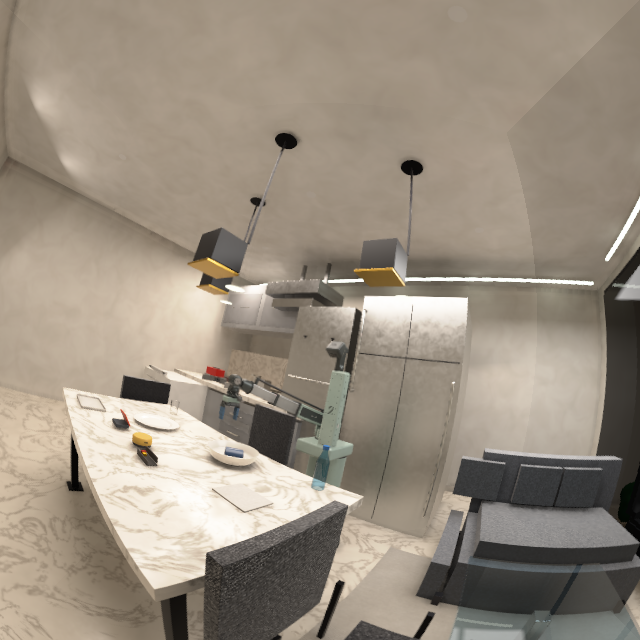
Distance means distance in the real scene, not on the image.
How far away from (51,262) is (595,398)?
765.1 centimetres

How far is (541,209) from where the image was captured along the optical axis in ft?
5.796

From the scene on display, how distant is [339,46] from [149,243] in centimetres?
410.1

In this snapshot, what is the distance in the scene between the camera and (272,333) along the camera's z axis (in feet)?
14.445

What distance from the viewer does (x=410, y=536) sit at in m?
1.833

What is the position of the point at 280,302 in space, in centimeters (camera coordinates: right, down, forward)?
(-56.0, -24.8, 388.4)

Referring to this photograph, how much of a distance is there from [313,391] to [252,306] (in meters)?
2.233

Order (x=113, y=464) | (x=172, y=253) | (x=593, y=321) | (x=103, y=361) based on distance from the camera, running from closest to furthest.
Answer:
(x=113, y=464)
(x=593, y=321)
(x=103, y=361)
(x=172, y=253)

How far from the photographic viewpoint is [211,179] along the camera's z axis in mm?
2454

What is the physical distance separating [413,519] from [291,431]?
4.535 feet

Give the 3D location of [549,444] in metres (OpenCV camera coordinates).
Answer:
(3.008, 1.632, 2.475)

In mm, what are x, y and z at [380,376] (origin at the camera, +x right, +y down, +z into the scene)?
(565, 527, 2502)

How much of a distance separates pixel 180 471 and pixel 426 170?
8.242 feet

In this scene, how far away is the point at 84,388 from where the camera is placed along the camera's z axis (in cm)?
299.6

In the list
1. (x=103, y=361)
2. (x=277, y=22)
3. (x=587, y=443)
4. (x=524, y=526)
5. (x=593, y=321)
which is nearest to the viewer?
(x=277, y=22)

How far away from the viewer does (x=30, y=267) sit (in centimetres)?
223.4

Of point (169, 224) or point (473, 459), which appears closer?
point (473, 459)

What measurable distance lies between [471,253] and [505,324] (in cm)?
124.8

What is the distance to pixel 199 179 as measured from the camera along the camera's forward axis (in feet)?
8.080

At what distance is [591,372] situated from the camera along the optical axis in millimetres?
2375

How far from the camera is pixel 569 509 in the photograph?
3.806 feet

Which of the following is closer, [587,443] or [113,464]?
[113,464]

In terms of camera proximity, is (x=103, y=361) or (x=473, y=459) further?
(x=103, y=361)
